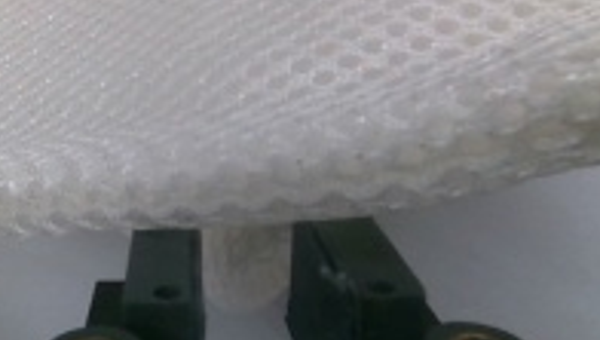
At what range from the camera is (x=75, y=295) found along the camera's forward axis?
0.515 ft

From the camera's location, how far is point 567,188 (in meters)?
0.194

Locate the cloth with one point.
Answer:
(197, 35)

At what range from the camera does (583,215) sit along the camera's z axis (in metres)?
0.190

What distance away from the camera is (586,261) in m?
0.182

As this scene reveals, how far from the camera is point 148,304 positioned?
74 mm

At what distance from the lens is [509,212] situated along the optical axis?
0.620 ft

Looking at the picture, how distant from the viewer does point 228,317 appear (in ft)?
0.529
